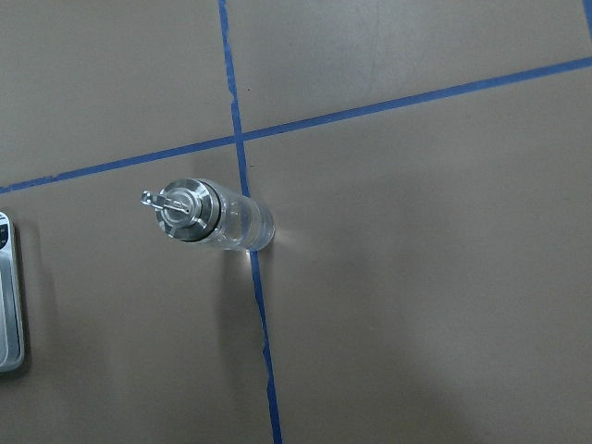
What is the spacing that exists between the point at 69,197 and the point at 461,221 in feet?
1.601

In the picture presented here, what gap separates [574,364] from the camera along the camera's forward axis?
16.83 inches

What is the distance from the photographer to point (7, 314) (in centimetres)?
54.6

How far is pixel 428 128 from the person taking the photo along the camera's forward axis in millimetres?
476

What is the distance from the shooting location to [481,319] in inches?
17.67

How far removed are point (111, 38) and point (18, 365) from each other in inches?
17.55

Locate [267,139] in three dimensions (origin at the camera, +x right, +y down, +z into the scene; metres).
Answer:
(-0.035, -0.098, 0.513)

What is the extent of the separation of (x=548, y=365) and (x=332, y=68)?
1.298 feet

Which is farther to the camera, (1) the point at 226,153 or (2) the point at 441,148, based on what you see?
(1) the point at 226,153

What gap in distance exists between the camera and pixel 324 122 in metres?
0.501

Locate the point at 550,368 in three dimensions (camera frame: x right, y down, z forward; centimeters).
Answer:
(25.7, 15.0, 43.2)

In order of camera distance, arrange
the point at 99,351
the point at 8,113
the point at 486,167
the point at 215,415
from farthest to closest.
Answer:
1. the point at 8,113
2. the point at 99,351
3. the point at 215,415
4. the point at 486,167

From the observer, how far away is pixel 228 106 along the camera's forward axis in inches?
20.76

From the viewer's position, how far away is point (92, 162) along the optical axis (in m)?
0.561

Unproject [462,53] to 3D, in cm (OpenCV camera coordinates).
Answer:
(18.4, -18.6, 47.4)

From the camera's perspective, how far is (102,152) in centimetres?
55.9

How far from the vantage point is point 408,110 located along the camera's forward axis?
482 mm

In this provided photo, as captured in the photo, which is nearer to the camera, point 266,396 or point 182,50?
point 266,396

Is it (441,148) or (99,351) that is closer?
(441,148)

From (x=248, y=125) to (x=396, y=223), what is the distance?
0.212 metres

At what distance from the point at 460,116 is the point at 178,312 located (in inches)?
15.61

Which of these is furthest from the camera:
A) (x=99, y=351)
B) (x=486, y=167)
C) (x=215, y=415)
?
(x=99, y=351)

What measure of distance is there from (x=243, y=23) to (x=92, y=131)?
0.242m
